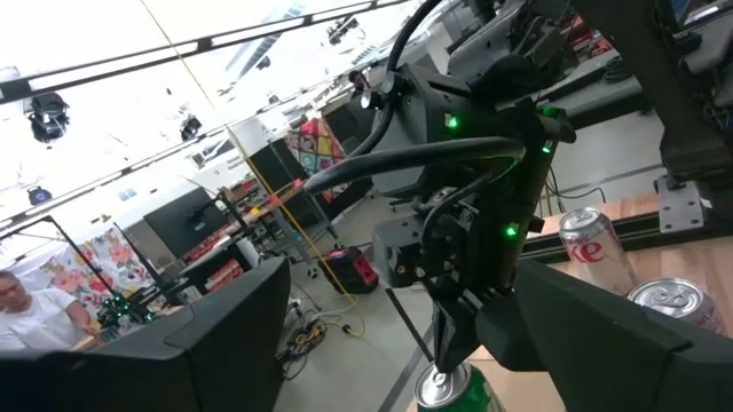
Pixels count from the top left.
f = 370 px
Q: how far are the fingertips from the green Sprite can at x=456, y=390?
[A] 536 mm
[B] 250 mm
[B]

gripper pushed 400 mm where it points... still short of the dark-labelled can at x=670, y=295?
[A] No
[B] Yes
[A]

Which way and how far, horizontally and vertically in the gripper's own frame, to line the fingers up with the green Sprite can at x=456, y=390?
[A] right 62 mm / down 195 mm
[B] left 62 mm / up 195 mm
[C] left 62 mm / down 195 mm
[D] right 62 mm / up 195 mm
[A]

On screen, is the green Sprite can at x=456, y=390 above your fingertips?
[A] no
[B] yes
[A]

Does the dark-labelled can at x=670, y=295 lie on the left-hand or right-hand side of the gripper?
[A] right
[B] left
[A]

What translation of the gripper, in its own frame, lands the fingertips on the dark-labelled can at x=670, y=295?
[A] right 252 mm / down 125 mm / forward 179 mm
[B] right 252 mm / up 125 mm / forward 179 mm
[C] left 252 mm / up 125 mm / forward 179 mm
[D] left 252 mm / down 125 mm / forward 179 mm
[A]

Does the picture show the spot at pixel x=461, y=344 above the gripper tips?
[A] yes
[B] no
[B]

